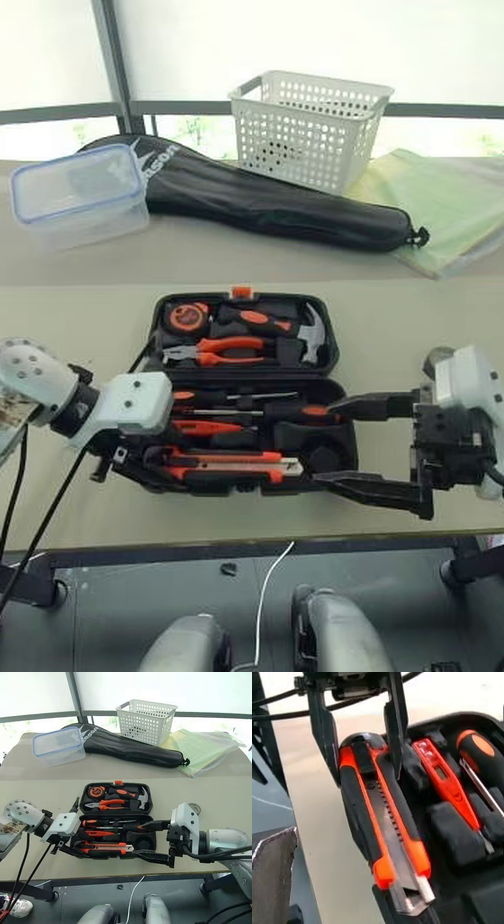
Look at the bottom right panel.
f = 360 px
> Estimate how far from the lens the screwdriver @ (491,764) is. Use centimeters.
About 27.0 centimeters.
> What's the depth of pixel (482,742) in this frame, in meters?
About 0.287 meters.
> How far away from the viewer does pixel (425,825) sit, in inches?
About 9.9 inches.
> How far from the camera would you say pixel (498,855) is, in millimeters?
About 220 millimeters.
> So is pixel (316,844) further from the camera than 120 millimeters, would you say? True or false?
True.
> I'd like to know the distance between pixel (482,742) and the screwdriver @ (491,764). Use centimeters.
About 2.5 centimeters.
